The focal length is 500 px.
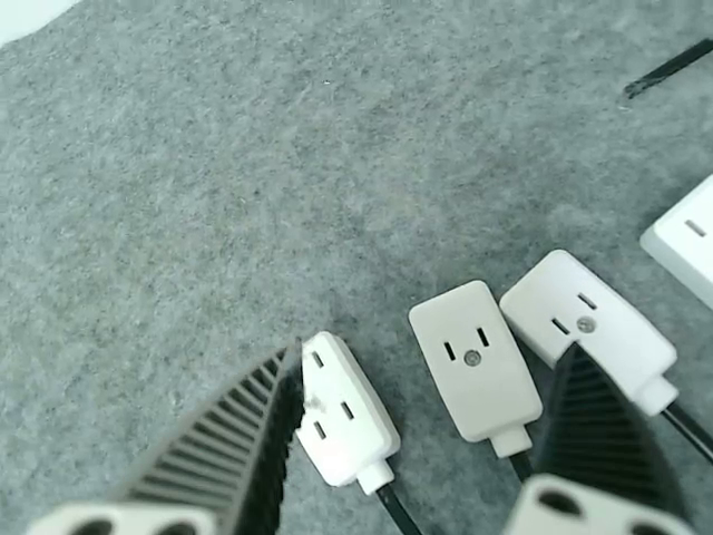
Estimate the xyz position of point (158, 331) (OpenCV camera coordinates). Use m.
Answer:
(-0.085, 0.027, 0.218)

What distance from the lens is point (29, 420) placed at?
0.22 metres

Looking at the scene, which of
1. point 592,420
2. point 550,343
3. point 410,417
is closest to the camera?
point 592,420

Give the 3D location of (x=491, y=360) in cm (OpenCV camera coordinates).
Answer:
(4.3, 2.9, 15.9)

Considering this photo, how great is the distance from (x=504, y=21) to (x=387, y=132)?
7.2cm

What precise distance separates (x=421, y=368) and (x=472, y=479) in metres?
0.04

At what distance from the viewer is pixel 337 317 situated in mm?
198

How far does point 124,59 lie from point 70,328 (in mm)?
150

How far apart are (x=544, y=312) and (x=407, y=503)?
0.260ft

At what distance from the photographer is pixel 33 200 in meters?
0.26

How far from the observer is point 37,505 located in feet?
0.68

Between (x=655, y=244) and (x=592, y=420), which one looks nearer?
(x=592, y=420)

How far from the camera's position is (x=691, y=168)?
0.18 m

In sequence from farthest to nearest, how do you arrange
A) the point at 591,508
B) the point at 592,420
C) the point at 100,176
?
the point at 100,176
the point at 592,420
the point at 591,508

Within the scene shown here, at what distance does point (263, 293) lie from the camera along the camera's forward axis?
0.689 feet

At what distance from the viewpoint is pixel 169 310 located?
0.22m

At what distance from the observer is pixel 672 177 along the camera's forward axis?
0.18 meters

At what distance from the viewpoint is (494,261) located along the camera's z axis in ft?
0.62

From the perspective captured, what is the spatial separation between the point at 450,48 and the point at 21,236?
0.23 m

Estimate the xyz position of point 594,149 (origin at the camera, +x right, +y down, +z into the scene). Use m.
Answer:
(0.092, -0.046, 0.194)

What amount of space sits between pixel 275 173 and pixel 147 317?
0.09 metres

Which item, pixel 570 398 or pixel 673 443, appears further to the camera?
pixel 673 443

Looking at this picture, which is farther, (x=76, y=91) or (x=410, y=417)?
(x=76, y=91)
